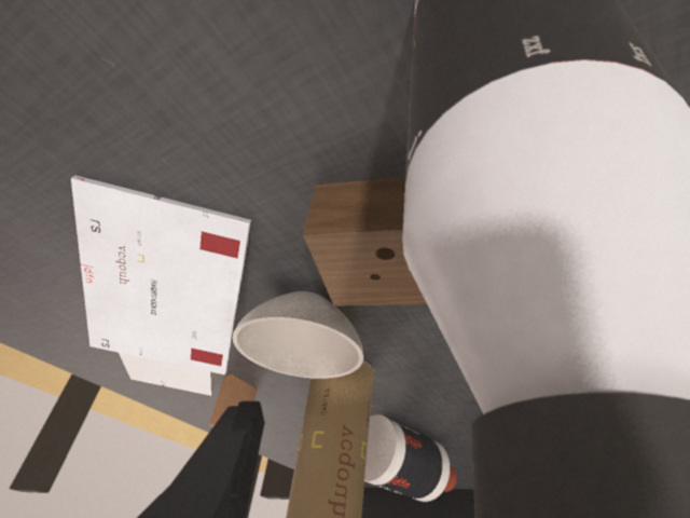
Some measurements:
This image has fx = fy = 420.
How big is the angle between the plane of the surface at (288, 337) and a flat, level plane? approx. 49°
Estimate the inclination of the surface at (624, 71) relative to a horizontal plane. approx. 90°
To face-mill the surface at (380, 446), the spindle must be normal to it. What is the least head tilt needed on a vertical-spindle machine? approx. 90°
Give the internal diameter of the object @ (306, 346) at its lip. approx. 8.1 cm
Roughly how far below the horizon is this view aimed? approx. 38°
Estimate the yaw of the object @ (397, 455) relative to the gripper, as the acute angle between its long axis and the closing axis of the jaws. approx. 48°
